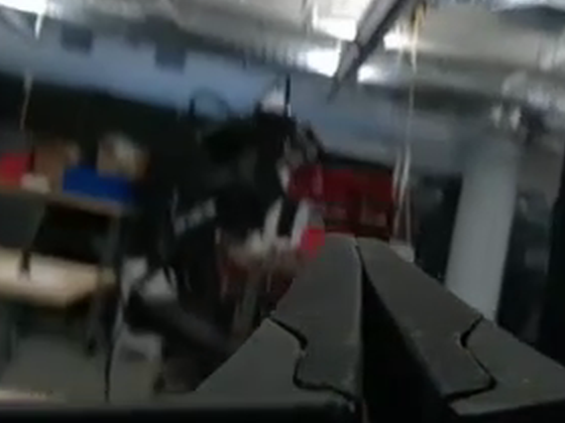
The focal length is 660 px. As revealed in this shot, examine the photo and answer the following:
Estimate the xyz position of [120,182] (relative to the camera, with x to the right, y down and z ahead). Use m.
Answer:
(-0.988, -0.183, 4.008)

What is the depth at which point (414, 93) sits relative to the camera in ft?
15.387

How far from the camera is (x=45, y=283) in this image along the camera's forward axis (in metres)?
2.208

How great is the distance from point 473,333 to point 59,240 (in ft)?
13.492

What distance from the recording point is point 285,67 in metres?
4.630

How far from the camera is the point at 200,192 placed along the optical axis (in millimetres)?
697

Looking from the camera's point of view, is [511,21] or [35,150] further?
[35,150]

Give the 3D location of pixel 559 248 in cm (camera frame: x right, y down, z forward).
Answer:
(33.2, 4.4, 77.6)

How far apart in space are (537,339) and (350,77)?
3.942m

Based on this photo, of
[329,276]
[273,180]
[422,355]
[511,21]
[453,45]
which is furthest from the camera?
[453,45]

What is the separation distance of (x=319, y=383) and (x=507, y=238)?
15.951 feet

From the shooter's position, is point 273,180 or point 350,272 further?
point 273,180

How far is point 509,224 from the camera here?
465.5cm

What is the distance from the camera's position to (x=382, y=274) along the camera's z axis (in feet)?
0.294

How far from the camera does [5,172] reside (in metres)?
4.284

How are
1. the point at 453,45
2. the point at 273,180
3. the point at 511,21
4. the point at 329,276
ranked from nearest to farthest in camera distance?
the point at 329,276, the point at 273,180, the point at 511,21, the point at 453,45

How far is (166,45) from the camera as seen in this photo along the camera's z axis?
15.047 ft

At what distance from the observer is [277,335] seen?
0.238ft

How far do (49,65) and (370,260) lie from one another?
4.828 metres

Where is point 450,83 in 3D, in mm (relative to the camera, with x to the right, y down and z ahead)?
(1228, -935, 4678)

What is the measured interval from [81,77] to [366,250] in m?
4.738

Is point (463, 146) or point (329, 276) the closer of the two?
point (329, 276)

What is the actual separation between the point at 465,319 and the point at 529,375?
0.043 ft
